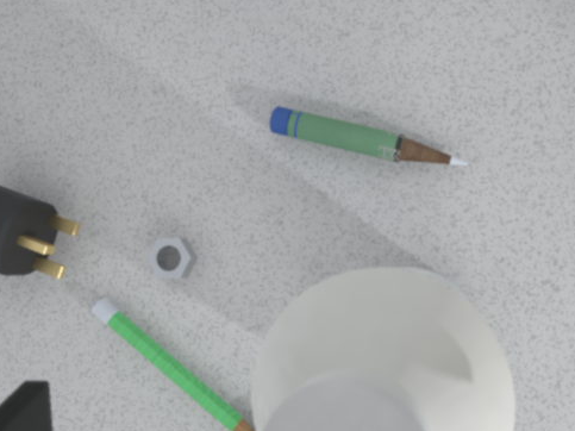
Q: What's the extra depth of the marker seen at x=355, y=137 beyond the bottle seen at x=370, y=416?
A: About 19.6 cm.
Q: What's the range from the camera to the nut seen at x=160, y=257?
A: About 33.0 cm.
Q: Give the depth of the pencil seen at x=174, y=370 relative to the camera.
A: About 32.2 cm.
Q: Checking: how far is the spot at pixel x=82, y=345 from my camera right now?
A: About 34.2 cm.
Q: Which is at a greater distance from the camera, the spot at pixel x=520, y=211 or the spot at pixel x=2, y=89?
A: The spot at pixel x=2, y=89.
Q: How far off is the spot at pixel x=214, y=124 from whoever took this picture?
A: About 33.5 cm.
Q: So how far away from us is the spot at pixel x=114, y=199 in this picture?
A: About 34.4 cm.
